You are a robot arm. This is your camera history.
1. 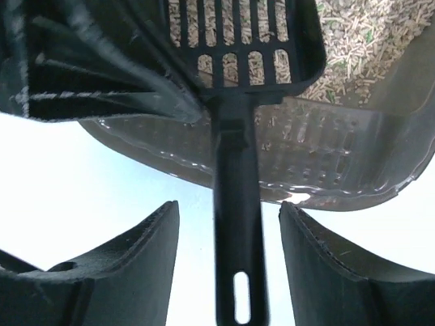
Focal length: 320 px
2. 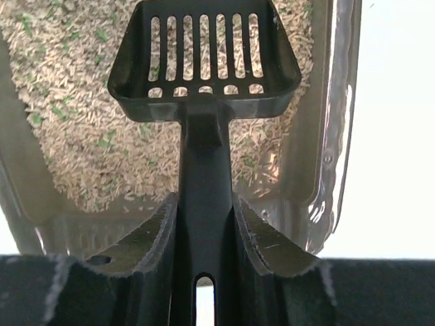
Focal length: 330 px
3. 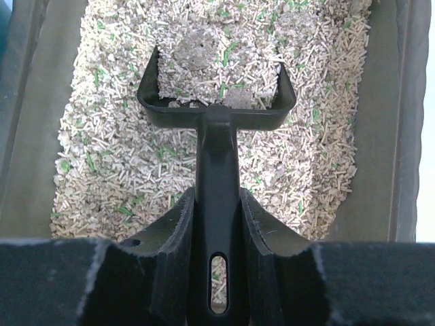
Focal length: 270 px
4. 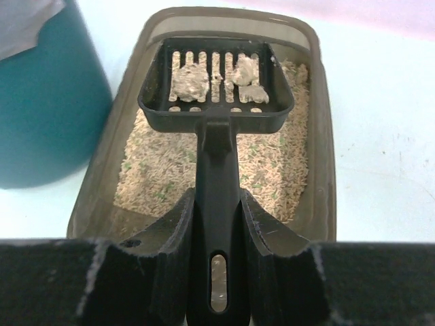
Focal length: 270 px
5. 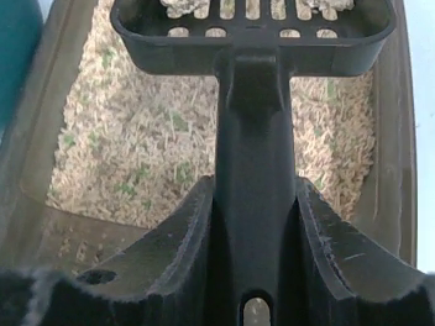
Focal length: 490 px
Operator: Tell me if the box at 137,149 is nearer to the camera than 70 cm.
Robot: Yes.
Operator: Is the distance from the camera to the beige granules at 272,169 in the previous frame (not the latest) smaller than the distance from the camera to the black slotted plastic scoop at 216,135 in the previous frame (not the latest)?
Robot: No.
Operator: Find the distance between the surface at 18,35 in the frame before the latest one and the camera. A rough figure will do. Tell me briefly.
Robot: 18 cm.
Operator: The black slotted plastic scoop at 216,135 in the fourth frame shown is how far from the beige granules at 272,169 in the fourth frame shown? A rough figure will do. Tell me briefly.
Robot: Best guess: 21 cm.
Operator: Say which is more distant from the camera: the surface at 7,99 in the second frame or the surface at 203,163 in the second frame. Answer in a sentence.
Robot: It's the surface at 7,99 in the second frame.
